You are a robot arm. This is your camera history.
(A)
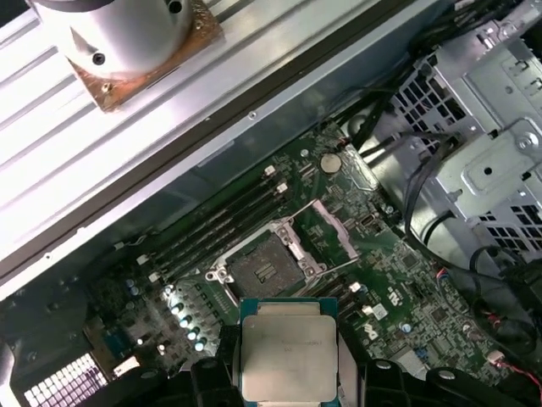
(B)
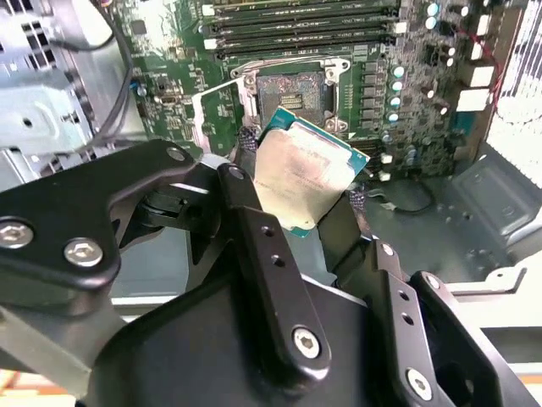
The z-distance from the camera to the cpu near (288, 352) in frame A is 5.9 in.
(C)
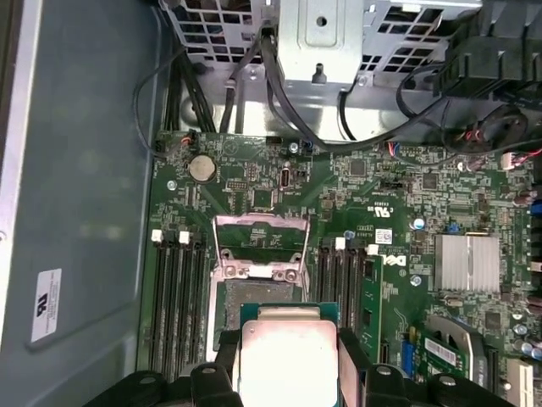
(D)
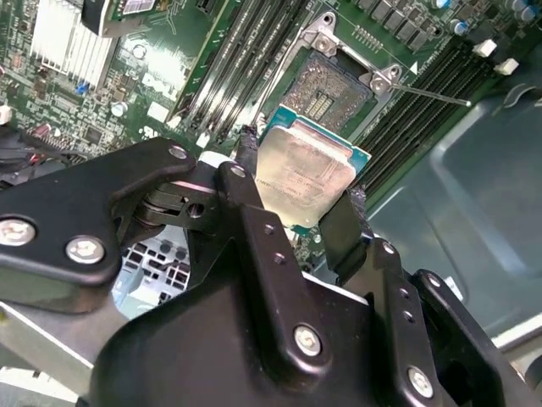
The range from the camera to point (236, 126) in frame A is 7.4 in.
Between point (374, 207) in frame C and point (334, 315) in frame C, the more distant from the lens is point (374, 207) in frame C.
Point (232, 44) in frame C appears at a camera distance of 9.9 in.
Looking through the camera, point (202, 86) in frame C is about 11.5 in away.
